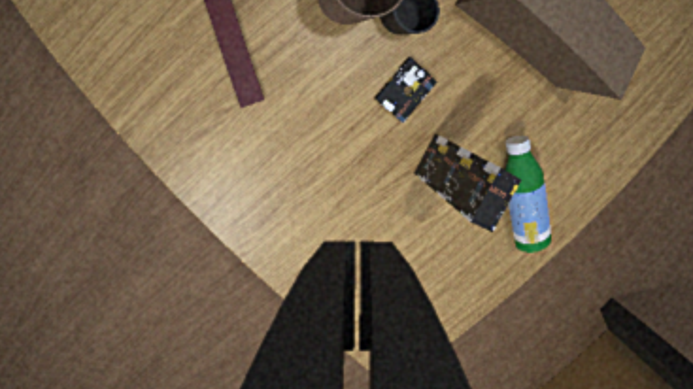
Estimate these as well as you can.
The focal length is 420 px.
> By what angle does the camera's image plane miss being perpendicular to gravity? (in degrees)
around 22°
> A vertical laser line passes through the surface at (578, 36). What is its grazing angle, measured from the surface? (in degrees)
around 89°
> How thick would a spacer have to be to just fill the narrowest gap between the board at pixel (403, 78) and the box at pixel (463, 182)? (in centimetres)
around 4.2 centimeters
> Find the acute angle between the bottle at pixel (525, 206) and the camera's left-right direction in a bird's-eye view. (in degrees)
around 71°
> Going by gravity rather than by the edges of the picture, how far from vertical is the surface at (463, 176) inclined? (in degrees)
around 0°
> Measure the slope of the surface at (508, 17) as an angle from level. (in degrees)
around 90°
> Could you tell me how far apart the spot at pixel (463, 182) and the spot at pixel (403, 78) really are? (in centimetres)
around 14.0 centimeters
